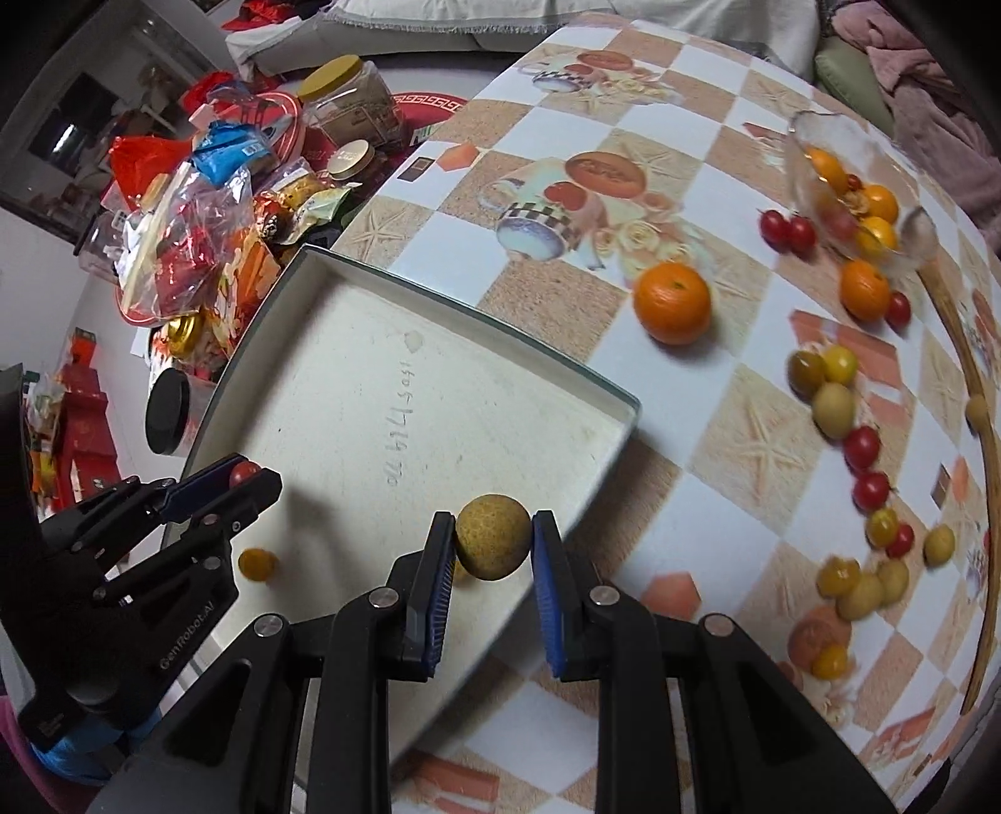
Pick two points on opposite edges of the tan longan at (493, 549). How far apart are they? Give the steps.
Actual size ≈ 2.7 cm
Edge pixels: (493, 493), (493, 581)
Apparent size = 581 - 493 = 88 px
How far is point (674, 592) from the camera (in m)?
0.155
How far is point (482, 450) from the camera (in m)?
0.183
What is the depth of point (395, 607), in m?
0.071
